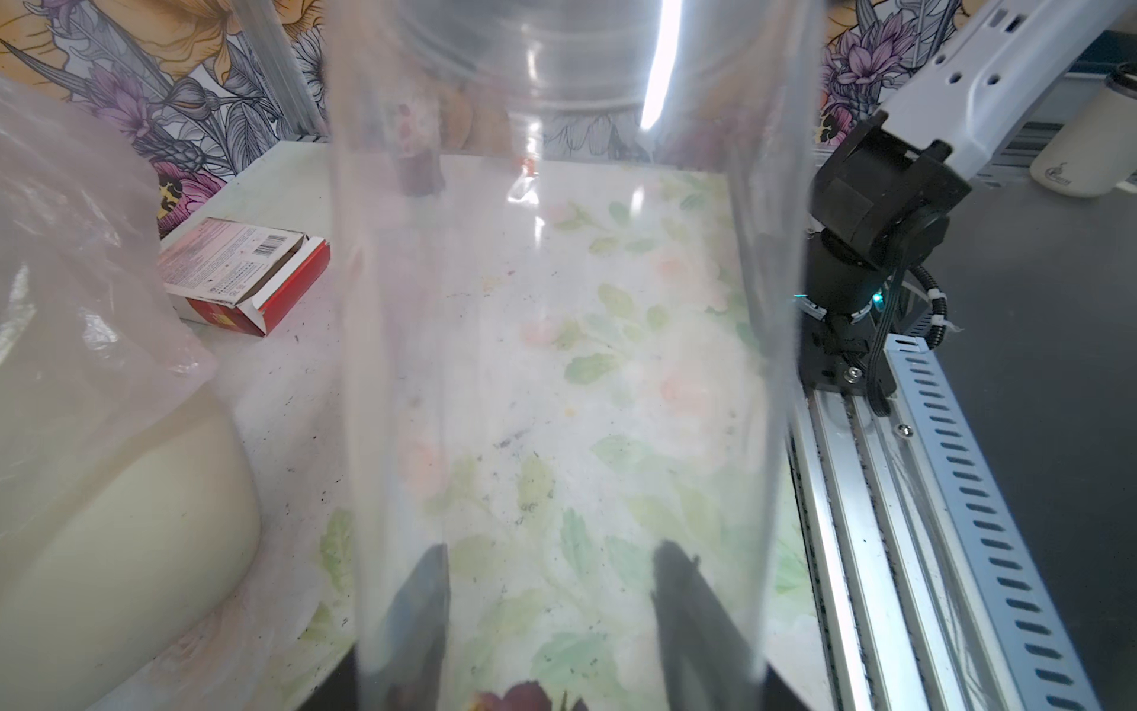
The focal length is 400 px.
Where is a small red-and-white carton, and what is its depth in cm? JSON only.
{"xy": [234, 270], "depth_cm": 38.7}
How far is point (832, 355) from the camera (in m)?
0.346
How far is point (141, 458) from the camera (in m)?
0.184
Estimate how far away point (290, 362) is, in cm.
37.4
